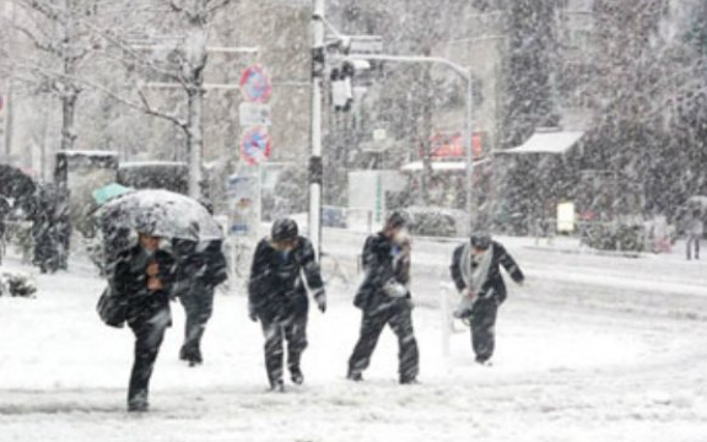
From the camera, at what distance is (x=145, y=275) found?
9496mm

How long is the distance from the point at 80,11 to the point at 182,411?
18.0 metres

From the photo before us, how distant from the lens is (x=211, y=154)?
199ft

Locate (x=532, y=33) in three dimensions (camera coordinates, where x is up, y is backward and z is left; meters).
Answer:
(7.91, -50.83, -7.55)

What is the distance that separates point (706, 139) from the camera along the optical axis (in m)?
44.4

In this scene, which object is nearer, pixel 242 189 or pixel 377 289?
pixel 377 289

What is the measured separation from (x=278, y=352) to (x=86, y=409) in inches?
72.4

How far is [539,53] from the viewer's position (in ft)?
166

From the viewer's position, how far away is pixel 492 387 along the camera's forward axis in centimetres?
1131

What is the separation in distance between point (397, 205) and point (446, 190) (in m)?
3.81

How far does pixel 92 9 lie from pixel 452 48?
91.5 ft

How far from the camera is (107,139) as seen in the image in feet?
161

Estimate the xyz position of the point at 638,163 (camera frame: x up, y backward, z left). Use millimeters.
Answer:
(2175, -45754, -10873)

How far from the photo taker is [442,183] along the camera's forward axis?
52398 millimetres

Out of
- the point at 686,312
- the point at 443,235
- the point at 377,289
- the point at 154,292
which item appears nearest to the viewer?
the point at 154,292

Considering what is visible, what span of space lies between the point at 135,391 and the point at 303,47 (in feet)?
172

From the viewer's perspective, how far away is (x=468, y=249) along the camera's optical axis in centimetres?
1334

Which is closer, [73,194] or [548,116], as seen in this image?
[73,194]

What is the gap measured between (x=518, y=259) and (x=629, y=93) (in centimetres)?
1333

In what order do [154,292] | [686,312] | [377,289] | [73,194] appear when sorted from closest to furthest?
[154,292] → [377,289] → [686,312] → [73,194]

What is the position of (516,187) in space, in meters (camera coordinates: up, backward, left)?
(1.37, -48.80, -6.60)

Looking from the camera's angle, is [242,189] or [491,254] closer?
[491,254]

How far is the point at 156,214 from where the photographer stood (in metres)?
9.86
